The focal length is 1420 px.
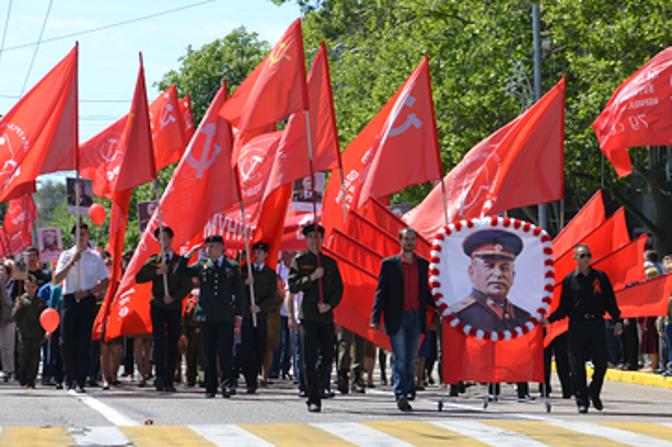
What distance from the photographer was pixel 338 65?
4842cm

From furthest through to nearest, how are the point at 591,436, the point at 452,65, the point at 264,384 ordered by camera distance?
the point at 452,65 > the point at 264,384 > the point at 591,436

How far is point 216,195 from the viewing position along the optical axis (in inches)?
690

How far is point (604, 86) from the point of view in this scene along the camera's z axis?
28.3 meters

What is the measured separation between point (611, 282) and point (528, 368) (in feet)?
8.74

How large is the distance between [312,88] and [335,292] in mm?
3199

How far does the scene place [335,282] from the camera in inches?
595

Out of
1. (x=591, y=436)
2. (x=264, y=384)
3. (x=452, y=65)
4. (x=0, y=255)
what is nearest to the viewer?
(x=591, y=436)

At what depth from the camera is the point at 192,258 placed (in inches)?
799

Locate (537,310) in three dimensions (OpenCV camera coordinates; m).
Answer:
(2.06, 0.89, 14.52)

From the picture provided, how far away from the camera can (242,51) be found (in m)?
73.0

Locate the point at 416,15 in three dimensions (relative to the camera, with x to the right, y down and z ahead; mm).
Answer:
(2231, -5744, 39282)

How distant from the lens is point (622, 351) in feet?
84.1

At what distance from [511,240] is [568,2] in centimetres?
1693

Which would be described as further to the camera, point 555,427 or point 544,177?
point 544,177

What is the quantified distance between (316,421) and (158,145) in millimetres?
11066

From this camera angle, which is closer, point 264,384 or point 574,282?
point 574,282

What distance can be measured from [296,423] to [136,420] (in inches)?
63.9

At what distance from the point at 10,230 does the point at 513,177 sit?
12.5 metres

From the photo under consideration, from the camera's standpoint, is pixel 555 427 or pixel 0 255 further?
pixel 0 255

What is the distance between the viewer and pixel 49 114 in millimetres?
19010

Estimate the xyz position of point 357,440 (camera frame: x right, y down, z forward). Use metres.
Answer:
(0.17, 1.76, 11.53)

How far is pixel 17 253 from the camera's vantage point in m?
24.5
